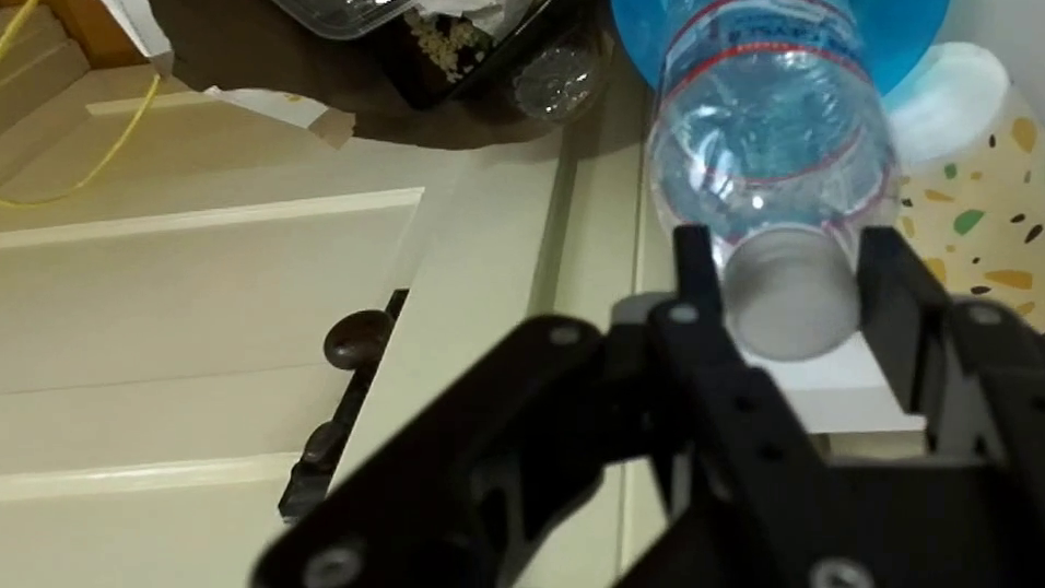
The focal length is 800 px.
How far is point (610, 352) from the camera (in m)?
0.12
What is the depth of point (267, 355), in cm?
72.3
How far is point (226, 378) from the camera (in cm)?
70.5
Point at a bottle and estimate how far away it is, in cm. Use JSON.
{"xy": [773, 160], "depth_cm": 17.8}
